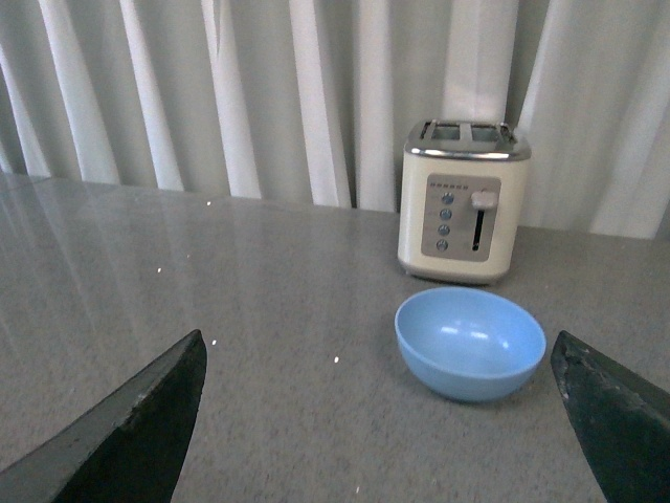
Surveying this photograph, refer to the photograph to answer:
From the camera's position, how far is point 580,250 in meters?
0.66

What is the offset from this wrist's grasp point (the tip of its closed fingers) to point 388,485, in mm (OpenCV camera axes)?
(30, 141, 195)

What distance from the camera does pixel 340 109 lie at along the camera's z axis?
742 millimetres

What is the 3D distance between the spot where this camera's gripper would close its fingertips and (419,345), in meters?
0.32

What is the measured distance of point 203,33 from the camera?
2.382ft

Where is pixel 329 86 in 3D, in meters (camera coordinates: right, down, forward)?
(-0.009, -0.285, 0.696)

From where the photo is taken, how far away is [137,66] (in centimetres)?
75.9

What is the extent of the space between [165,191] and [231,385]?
0.65 metres

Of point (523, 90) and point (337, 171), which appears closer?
point (523, 90)

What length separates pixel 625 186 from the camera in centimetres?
66.5

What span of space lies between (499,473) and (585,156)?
1.846 feet

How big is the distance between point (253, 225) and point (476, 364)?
48.4cm

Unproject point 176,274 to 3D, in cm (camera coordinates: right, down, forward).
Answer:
(-22.2, 2.3, 58.6)

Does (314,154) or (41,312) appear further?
(314,154)

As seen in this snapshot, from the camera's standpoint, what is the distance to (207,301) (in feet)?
1.72

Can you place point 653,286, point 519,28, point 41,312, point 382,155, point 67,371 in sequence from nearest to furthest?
1. point 67,371
2. point 41,312
3. point 653,286
4. point 519,28
5. point 382,155

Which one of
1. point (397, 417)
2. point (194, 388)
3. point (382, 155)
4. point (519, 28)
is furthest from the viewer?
point (382, 155)

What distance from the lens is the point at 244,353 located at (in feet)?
1.42

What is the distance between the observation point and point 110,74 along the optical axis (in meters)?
0.82

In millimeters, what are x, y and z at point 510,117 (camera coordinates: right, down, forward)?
(282, -224, 666)

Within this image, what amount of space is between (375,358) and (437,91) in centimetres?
45.8

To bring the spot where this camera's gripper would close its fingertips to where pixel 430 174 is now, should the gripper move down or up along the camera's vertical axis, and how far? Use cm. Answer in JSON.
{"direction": "up", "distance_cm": 12.1}

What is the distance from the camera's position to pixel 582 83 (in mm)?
613

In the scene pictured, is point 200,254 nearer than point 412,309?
No

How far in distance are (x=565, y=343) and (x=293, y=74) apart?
72.9 cm

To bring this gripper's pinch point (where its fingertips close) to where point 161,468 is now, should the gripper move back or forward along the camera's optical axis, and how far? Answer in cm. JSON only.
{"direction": "back", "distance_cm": 2.1}

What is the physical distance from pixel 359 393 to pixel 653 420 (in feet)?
1.06
